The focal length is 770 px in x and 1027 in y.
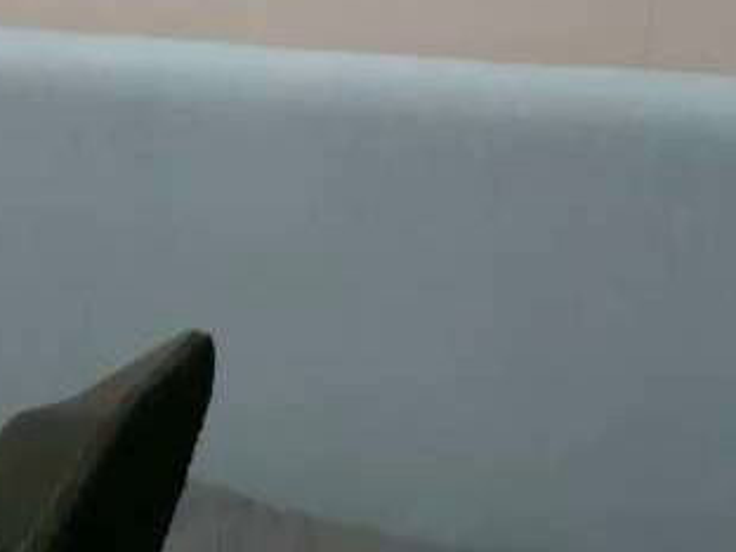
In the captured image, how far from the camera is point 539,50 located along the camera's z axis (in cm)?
86.2

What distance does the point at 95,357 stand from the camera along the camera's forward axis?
3.007 ft

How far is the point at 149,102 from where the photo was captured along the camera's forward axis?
0.860 meters

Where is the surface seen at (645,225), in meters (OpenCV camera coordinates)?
(0.264, -0.037, 0.718)

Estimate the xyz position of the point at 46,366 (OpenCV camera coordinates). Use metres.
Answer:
(-0.375, 0.082, 0.940)

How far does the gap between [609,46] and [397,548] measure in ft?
1.528

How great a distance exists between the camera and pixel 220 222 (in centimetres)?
85.0

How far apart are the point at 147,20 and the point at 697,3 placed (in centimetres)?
64.5

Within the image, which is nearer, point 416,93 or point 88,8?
point 416,93

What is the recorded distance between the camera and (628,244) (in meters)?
0.724

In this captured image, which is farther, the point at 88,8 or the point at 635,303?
the point at 88,8

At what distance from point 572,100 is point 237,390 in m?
0.426

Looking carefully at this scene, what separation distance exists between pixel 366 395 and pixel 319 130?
0.691ft

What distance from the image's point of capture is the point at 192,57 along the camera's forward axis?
2.829 ft

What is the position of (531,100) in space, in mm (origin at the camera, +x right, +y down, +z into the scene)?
(160, -128, 749)

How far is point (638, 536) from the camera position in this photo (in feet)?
2.452

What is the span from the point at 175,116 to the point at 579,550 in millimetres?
545

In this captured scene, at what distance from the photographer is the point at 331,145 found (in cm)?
80.4

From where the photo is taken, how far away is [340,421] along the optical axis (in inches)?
32.79

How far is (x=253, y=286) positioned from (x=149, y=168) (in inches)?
5.82
